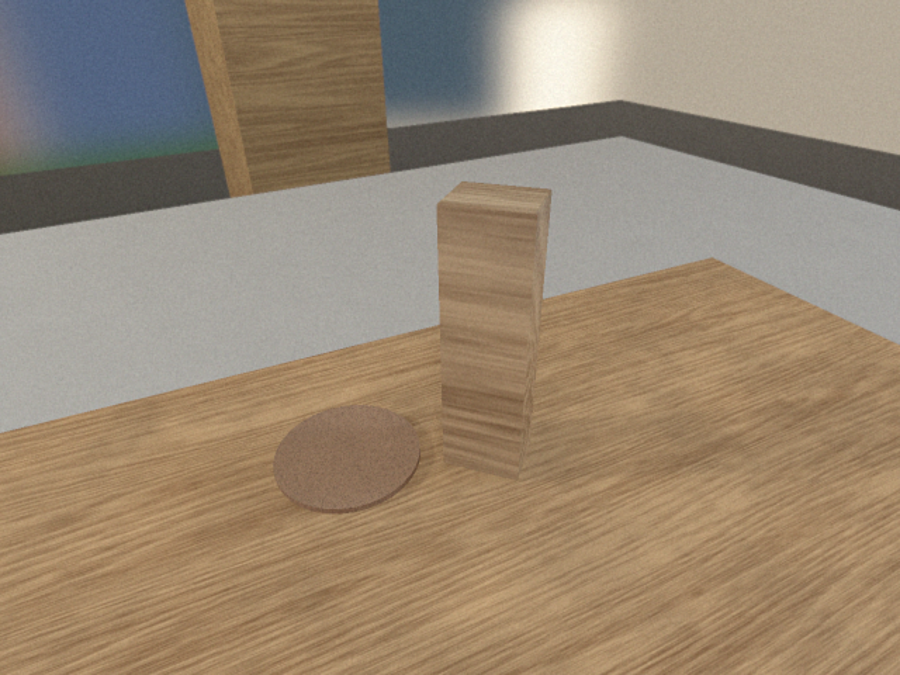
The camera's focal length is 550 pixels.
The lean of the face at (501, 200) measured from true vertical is 90 deg.
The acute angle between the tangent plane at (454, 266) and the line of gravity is 0 deg.
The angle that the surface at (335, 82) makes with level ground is 90 deg.
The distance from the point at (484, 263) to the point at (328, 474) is 160 mm.
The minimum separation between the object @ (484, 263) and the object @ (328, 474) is 15 mm.
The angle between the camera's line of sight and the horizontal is 32 deg.
